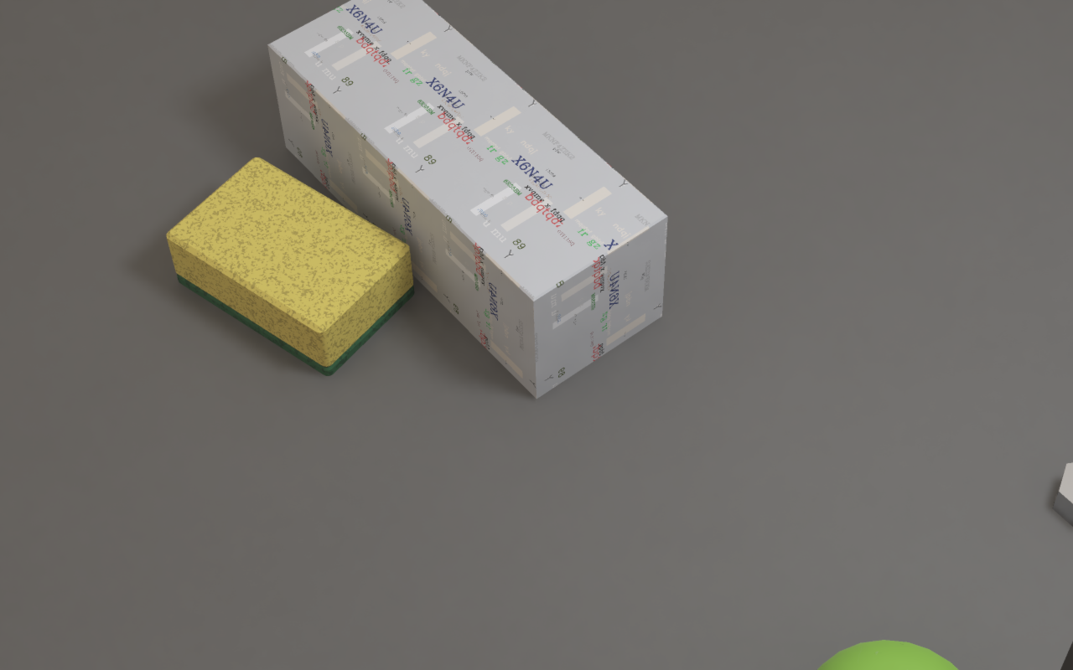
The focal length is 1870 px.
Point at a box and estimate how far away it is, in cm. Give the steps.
Location: (473, 185)
Opposite edges: (314, 20), (630, 336)
Apparent span = √((630 − 314)² + (336 − 20)²) = 447 px
Actual span ≈ 20.9 cm
Distance = focal length × actual span / apparent span = 1870 × 20.9 / 447 = 87.4 cm
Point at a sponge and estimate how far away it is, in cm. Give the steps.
Location: (292, 265)
Opposite edges: (200, 204), (384, 322)
Apparent span = √((384 − 200)² + (322 − 204)²) = 219 px
Actual span ≈ 10.0 cm
Distance = focal length × actual span / apparent span = 1870 × 10.0 / 219 = 85.4 cm
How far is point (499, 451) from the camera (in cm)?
80.4
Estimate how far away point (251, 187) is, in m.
0.854
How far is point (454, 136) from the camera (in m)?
0.823
